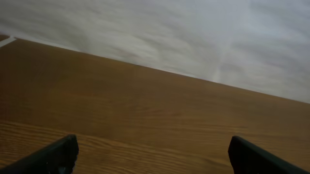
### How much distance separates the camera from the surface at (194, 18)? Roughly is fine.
Approx. 0.55 metres

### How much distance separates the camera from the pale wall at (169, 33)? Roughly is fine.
Approx. 0.58 metres

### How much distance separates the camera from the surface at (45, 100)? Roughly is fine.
Approx. 0.36 metres

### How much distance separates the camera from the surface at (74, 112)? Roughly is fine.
Approx. 0.34 metres

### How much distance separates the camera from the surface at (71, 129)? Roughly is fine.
Approx. 0.30 metres

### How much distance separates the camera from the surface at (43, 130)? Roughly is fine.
Approx. 0.29 metres

